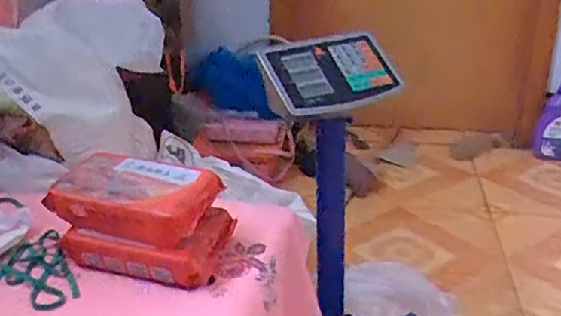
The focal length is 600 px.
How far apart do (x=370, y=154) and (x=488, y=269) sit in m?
0.666

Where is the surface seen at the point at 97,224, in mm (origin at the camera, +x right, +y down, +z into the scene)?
(-213, 77, 688)

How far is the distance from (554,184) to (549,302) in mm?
562

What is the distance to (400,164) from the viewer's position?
77.99 inches

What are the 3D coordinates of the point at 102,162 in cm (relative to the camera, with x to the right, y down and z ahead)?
(-22.6, 0.6, 75.0)

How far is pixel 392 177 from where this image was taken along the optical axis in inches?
74.41

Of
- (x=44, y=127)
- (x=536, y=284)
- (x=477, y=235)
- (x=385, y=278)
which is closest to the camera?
(x=44, y=127)

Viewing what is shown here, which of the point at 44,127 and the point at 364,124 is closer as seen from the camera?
the point at 44,127

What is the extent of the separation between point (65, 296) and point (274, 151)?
116.0 cm

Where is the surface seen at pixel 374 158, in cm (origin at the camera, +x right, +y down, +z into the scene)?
(30.7, 0.2, 198.0)

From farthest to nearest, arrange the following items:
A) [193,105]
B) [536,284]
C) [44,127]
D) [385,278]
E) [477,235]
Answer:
1. [193,105]
2. [477,235]
3. [536,284]
4. [385,278]
5. [44,127]

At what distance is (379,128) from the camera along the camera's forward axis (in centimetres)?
205.7

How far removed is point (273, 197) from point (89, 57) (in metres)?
0.499

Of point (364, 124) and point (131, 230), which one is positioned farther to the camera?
point (364, 124)

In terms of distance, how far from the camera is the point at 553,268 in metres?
1.464

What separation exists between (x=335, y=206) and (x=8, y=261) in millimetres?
624

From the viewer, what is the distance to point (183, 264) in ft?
2.186

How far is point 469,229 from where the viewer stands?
1629 mm

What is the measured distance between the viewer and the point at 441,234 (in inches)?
63.05

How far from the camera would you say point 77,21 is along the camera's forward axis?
3.992 feet

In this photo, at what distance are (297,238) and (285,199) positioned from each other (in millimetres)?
453

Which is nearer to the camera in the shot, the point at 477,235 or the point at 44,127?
the point at 44,127

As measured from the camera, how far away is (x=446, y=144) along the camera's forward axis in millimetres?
2067
